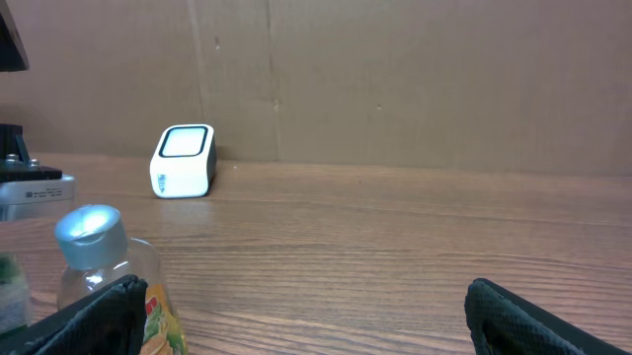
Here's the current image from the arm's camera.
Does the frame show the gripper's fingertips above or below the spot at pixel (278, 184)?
below
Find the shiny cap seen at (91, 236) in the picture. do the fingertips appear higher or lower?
lower
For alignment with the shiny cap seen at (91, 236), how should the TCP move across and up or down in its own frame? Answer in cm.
left 12.1 cm, down 3.1 cm
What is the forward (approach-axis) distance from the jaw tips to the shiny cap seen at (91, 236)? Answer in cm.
7.1 cm
